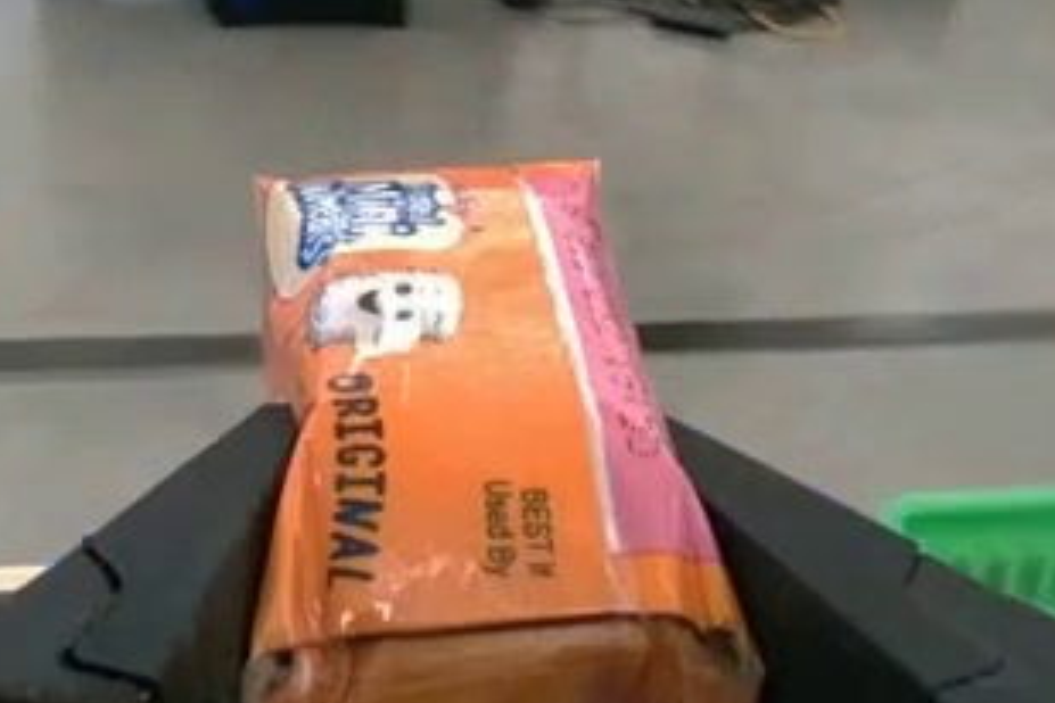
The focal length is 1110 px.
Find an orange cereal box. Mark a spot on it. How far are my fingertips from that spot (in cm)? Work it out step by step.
Where the fingertips would meet: pixel (467, 455), depth ≈ 11.0 cm
Orange cereal box: pixel (503, 660), depth ≈ 7.4 cm
Forward = object depth - fingertip depth = 7.4 - 11.0 = -3.6 cm
Right of the fingertips ≈ -0.1 cm
Down from the fingertips ≈ 0.8 cm
Straight-line distance = sqrt(forward^2 + right^2 + down^2) = sqrt((-3.6)^2 + (-0.1)^2 + 0.8^2) = 3.7 cm
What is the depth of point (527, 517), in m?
0.081
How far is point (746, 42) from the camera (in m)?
2.537
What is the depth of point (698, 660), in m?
0.076
